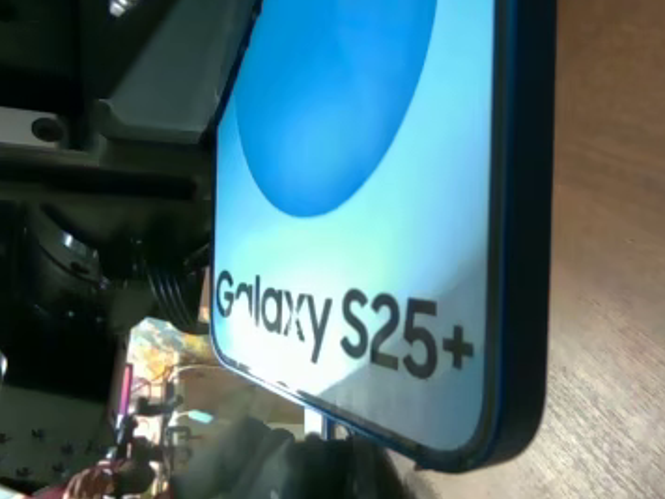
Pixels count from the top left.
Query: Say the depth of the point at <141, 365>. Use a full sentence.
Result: In camera coordinates, the point at <141, 365> has a depth of 259.9 centimetres.
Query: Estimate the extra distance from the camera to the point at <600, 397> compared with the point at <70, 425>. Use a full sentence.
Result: From the viewpoint, the point at <600, 397> is farther than the point at <70, 425> by approximately 13.8 centimetres.
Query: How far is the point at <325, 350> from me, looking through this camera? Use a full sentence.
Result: The point at <325, 350> has a depth from the camera of 8.6 centimetres.
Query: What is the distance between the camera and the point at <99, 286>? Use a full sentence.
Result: The estimated depth of the point at <99, 286> from the camera is 18.2 centimetres.
